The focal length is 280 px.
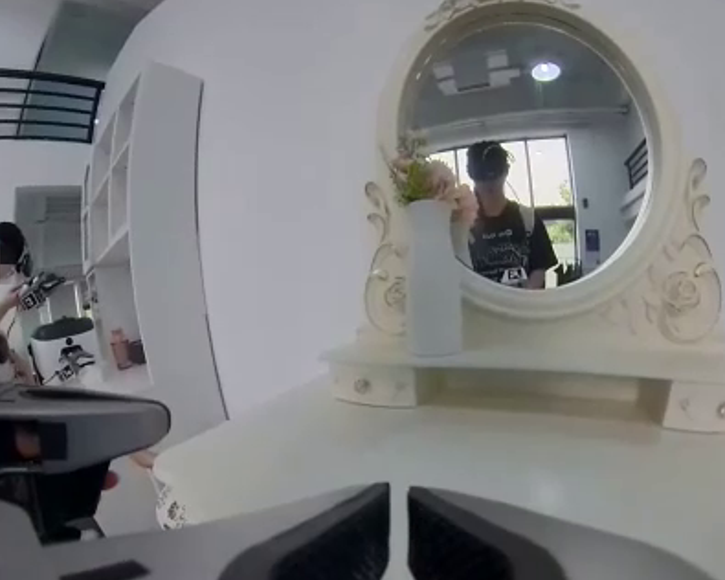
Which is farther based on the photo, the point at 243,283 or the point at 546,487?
the point at 243,283

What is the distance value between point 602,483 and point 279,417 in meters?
0.479

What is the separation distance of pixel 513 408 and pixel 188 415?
1.034 metres

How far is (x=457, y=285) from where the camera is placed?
41.6cm

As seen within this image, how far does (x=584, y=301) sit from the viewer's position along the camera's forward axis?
14.48 inches

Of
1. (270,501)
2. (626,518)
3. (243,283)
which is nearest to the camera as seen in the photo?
(626,518)

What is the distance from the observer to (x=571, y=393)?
37.1cm

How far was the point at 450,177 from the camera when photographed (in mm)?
408

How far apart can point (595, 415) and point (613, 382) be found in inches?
3.55

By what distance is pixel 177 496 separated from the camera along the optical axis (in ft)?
0.807

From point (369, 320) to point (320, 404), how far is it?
198mm

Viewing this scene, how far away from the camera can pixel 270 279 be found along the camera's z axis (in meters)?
0.791

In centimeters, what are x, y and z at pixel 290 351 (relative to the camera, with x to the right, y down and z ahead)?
(-20.3, 16.6, 76.2)

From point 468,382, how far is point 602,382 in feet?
0.803

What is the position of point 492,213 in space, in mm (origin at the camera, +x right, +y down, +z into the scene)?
(233, -149, 482)

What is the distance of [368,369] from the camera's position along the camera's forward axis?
45.0 cm

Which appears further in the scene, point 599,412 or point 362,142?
point 362,142

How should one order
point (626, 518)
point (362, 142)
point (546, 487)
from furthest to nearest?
point (362, 142), point (546, 487), point (626, 518)

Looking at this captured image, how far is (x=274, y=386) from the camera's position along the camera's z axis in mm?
818

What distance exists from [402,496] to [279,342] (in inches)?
24.88

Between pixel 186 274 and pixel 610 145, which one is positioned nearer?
pixel 610 145

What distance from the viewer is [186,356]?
90.6 centimetres

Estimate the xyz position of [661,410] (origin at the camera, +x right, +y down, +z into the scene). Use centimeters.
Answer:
(41.2, 14.3, 22.6)
